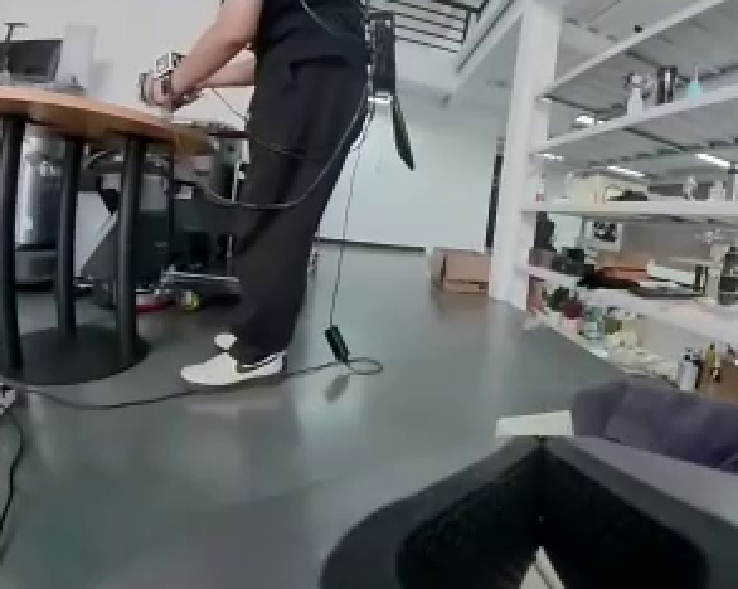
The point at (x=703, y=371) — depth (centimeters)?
about 126.3 cm
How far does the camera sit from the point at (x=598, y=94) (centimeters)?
about 195.4 cm
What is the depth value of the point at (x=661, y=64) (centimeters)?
about 133.6 cm
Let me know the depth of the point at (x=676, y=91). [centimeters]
about 110.2 cm
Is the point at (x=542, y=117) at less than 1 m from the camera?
no
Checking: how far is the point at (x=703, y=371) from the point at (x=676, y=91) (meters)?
about 1.329 m
